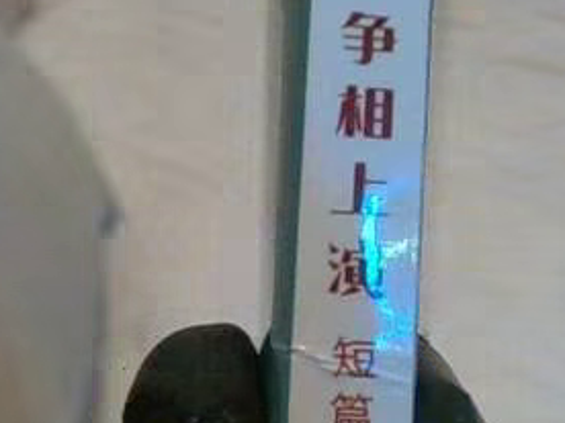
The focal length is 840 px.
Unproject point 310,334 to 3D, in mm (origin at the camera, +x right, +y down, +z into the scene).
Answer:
(2, 10, 64)

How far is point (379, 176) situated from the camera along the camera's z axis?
68 millimetres

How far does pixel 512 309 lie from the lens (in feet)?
1.566

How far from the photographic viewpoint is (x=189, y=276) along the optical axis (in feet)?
1.690

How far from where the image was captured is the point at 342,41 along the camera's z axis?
0.070 m

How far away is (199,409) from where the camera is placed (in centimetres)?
7.2

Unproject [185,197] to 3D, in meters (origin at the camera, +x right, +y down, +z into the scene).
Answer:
(-0.069, -0.009, 0.597)

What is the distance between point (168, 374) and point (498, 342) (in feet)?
1.309

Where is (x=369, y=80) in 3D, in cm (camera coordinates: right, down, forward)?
(0.7, -1.0, 7.0)

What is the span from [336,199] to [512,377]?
1.283 feet

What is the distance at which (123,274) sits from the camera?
520mm

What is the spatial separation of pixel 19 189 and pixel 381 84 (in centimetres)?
34.1

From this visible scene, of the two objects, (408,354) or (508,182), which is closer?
(408,354)

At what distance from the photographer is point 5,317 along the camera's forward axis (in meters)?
0.313

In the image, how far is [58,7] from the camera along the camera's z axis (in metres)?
0.950

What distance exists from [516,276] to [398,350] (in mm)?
459

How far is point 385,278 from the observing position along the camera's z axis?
66 millimetres

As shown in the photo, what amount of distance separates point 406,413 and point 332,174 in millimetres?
20

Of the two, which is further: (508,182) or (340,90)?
(508,182)
